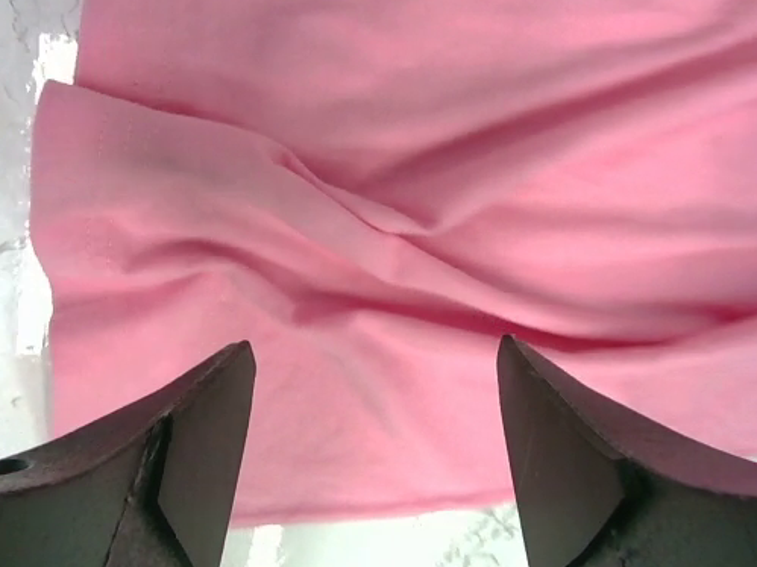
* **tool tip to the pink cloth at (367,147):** 8.7 cm
